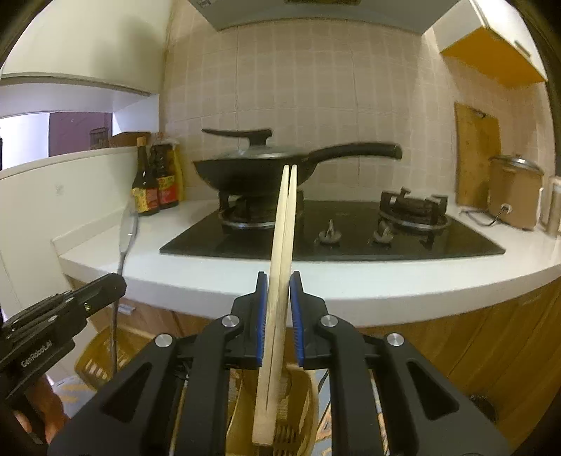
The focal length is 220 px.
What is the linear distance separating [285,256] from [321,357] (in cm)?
7.3

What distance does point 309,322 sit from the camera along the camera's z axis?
0.081 meters

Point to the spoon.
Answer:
(127, 228)

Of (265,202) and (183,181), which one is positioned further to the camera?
(183,181)

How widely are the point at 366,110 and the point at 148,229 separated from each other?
82.2cm

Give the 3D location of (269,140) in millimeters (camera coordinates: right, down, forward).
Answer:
(-36, -324, 754)

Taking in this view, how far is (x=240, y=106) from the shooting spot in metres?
0.721

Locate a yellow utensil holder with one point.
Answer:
(301, 396)

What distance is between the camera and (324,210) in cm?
58.8

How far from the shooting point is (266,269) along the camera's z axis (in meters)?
0.309

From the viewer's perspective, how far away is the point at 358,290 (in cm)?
24.9

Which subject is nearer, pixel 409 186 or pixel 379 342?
pixel 379 342

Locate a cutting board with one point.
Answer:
[477,158]

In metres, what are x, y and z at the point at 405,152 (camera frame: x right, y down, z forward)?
(0.483, -0.292, 0.692)

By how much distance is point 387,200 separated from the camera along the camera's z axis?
19.93 inches

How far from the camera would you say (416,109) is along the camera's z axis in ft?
2.045

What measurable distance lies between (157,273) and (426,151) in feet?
3.091

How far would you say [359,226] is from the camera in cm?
45.6

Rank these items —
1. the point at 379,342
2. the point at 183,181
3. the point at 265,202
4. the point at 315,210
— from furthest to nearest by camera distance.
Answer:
the point at 183,181
the point at 315,210
the point at 265,202
the point at 379,342

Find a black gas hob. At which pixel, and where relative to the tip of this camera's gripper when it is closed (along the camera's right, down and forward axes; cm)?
(350, 239), offset (13.1, -1.6, 25.8)

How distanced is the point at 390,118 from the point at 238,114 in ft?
1.891
